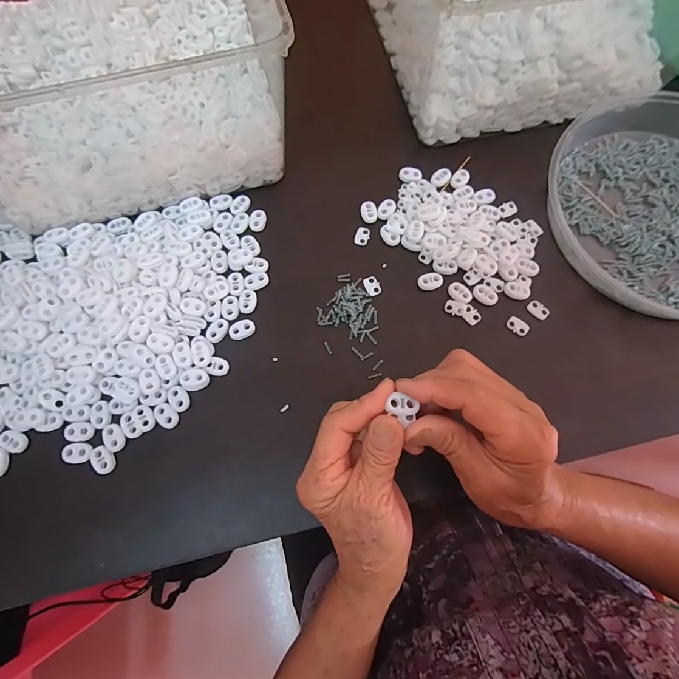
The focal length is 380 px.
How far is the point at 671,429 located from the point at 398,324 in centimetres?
23.8

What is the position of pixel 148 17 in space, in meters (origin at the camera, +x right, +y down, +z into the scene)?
(-0.189, -0.319, 0.374)

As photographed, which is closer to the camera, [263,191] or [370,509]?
[370,509]

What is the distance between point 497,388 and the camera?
9.02 inches

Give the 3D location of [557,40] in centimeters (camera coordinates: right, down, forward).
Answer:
(19.8, -27.3, 34.4)

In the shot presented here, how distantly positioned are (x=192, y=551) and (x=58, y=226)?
31.4cm

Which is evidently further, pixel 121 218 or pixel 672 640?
pixel 121 218

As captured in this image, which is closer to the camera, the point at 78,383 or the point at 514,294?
the point at 78,383

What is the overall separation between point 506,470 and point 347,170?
32.0 centimetres

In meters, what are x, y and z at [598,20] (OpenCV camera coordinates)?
(0.240, -0.295, 0.350)

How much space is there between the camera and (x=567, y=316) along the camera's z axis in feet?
1.114

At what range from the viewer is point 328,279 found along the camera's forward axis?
1.149 ft

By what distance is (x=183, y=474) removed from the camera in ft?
0.999

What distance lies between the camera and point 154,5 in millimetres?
376

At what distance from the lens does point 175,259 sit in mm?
343

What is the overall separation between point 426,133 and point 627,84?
0.667 ft

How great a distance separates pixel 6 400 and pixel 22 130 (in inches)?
10.18

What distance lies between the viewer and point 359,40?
1.477 ft

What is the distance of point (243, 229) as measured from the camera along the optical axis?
0.363m

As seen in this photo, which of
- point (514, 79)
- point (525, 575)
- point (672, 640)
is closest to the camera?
point (672, 640)

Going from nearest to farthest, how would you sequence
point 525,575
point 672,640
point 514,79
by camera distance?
point 672,640 → point 525,575 → point 514,79

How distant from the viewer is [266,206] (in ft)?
1.226

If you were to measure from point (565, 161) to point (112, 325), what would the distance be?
453mm
